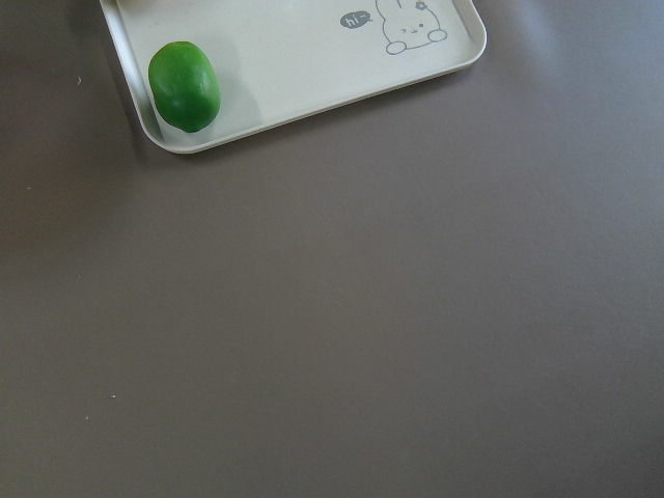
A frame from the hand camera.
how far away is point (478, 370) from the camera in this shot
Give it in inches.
14.6 inches
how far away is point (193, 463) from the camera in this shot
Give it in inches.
13.2 inches
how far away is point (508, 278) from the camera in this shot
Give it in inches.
15.3 inches
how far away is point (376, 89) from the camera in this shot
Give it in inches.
16.1 inches
